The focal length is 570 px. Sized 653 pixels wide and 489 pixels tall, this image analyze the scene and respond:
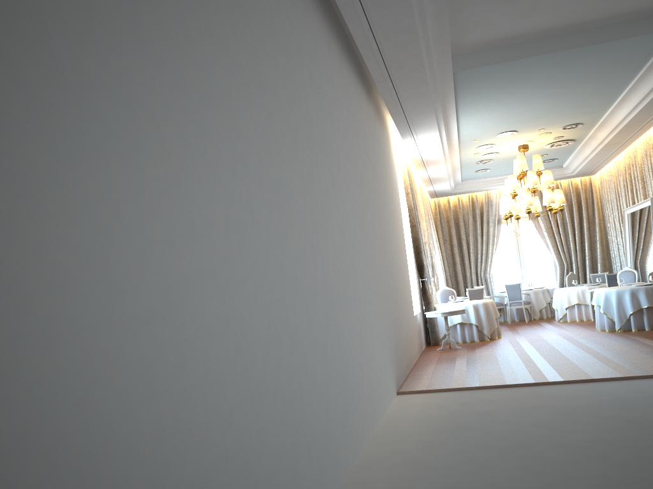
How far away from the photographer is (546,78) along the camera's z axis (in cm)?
885

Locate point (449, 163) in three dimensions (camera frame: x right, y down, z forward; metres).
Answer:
(2.93, -1.92, 13.49)

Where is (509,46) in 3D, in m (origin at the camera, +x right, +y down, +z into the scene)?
(2.58, -2.80, 7.98)

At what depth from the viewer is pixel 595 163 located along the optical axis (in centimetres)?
1523

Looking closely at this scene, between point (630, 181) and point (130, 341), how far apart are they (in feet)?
48.7

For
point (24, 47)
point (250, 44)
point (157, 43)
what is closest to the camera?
point (24, 47)

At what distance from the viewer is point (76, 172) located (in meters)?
1.69

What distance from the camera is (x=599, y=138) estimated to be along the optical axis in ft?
42.5

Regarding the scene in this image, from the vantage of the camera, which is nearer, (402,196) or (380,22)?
(380,22)

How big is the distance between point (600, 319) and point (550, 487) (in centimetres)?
895

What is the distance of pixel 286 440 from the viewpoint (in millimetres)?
3130

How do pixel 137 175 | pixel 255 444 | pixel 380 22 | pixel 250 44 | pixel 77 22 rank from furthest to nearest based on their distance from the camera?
pixel 380 22 > pixel 250 44 > pixel 255 444 > pixel 137 175 > pixel 77 22

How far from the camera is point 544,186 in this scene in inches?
508

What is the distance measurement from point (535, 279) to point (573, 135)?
12.3 m

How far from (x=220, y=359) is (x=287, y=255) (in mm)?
1210

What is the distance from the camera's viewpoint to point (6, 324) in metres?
1.36

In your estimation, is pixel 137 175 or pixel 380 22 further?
pixel 380 22

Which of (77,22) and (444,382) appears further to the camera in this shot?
(444,382)

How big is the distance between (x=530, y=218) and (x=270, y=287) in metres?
16.1

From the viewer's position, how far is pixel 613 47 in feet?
25.8

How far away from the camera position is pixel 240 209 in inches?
115

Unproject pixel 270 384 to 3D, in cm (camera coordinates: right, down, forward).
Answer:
(-30, 74, 300)

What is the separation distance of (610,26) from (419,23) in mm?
3338
